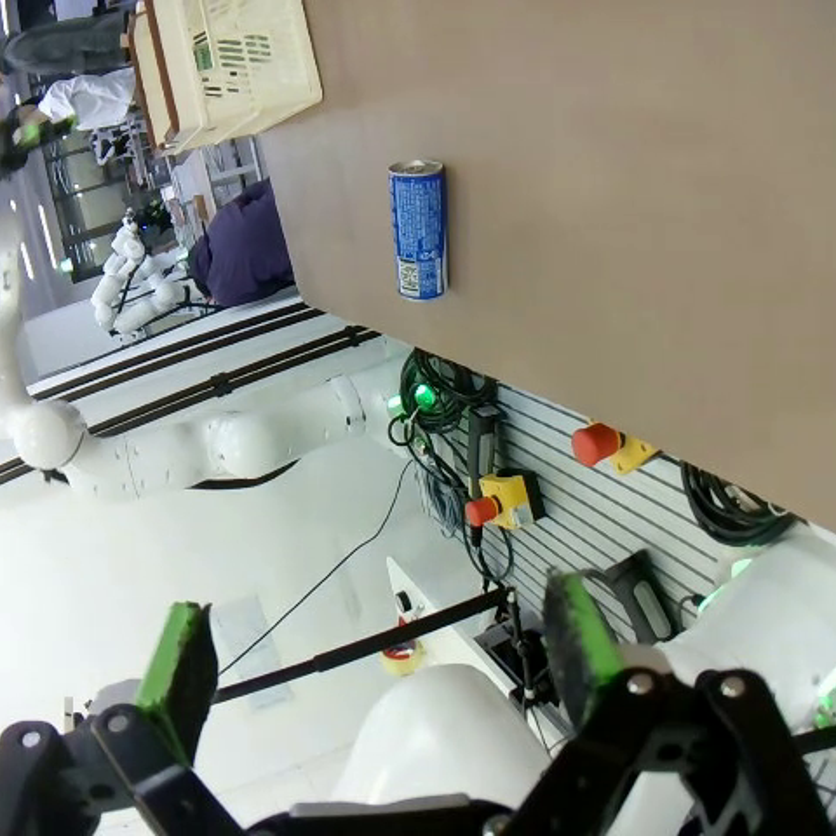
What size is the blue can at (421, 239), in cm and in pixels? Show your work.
Actual size ≈ 14.2 cm
Edge pixels: (416, 160), (425, 299)
Size in pixels = √((425 − 416)² + (299 − 160)²) = 139 px
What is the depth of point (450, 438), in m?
1.049
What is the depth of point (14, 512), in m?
1.580
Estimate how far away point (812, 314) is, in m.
0.275
